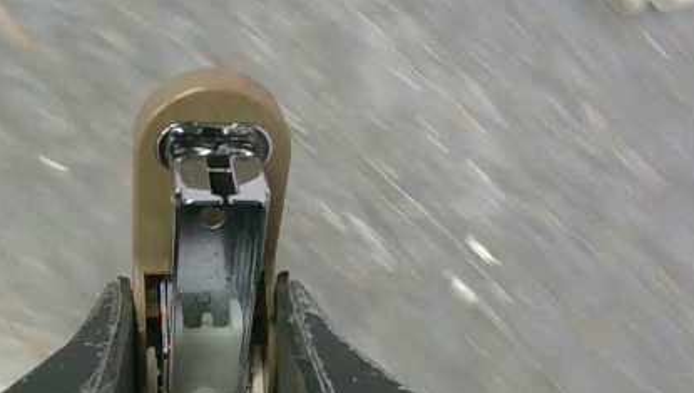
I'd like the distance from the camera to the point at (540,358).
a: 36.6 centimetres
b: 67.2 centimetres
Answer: a: 36.6 centimetres
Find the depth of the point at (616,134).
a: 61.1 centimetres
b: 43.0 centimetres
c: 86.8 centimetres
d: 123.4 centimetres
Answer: b: 43.0 centimetres
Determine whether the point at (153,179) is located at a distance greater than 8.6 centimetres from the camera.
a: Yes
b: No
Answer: a: Yes
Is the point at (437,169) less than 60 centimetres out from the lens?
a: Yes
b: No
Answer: a: Yes
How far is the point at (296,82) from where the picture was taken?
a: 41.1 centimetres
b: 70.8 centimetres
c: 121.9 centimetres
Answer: a: 41.1 centimetres
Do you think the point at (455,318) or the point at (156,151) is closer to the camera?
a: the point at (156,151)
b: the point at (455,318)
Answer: a: the point at (156,151)
